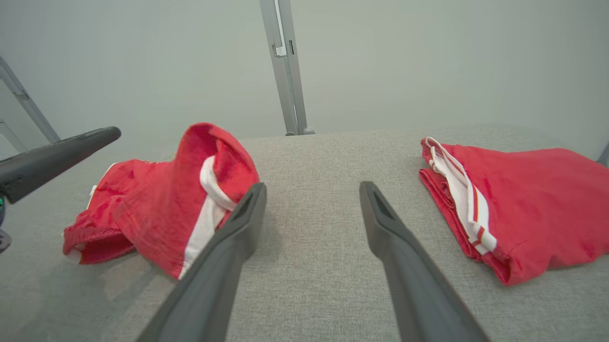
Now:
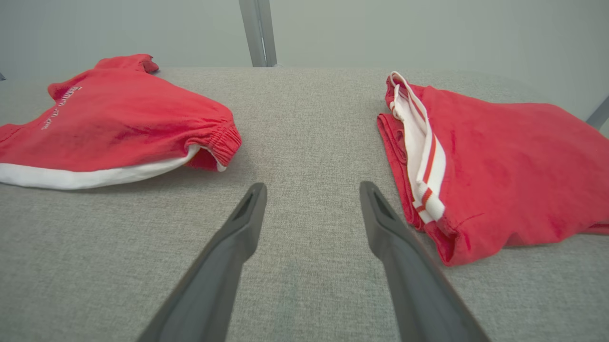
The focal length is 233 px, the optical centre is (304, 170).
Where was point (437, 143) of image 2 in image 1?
[477, 191]
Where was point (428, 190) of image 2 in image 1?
[481, 228]
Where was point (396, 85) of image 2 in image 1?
[431, 147]
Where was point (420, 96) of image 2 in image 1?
[453, 153]
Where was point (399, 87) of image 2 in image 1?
[434, 148]
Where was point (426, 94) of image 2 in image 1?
[457, 151]
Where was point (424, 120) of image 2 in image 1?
[462, 174]
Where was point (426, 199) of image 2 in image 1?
[481, 235]
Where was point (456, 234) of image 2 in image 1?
[509, 259]
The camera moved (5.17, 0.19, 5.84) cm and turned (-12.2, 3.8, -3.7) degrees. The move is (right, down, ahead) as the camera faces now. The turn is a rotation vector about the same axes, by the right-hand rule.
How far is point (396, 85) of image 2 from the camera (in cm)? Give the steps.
Same point in image 1: (431, 147)
Lens distortion: small
Corrected for the turn = (431, 147) rotated by (12.2, -3.8, 3.7) degrees = (419, 105)
Disparity in x = 419 - 396 = 23 px
Pixels from centre = 419 - 304 = 115 px
Depth = (focal length × move right - pixels from centre × move ahead) / disparity = (233 × 5.17 - 115 × 5.84) / 23 = (1204.61 - 671.6) / 23 = 533.01 / 23 = 23.2 cm
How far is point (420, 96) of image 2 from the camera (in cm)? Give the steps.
Same point in image 1: (453, 153)
Lens distortion: small
Corrected for the turn = (453, 153) rotated by (12.2, -3.8, 3.7) degrees = (439, 113)
Disparity in x = 439 - 420 = 19 px
Pixels from centre = 439 - 304 = 135 px
Depth = (focal length × move right - pixels from centre × move ahead) / disparity = (233 × 5.17 - 135 × 5.84) / 19 = (1204.61 - 788.4) / 19 = 416.21 / 19 = 21.9 cm
